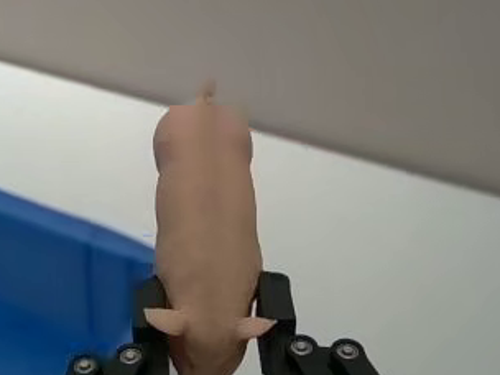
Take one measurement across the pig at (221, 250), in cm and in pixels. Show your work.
Actual size: about 2.6 cm
Opposite edges: (155, 258), (259, 246)
Size in pixels = sqrt((259 - 155)^2 + (258 - 246)^2) = 105 px
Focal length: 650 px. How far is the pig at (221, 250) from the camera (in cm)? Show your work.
Distance from the camera = focal length * actual size / size in pixels = 650 * 2.6 / 105 = 16.1 cm
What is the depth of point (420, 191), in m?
0.467
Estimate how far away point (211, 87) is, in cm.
52.5
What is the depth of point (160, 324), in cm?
14.8
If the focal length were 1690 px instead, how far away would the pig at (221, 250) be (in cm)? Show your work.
Distance from the camera = focal length * actual size / size in pixels = 1690 * 2.6 / 105 = 41.8 cm
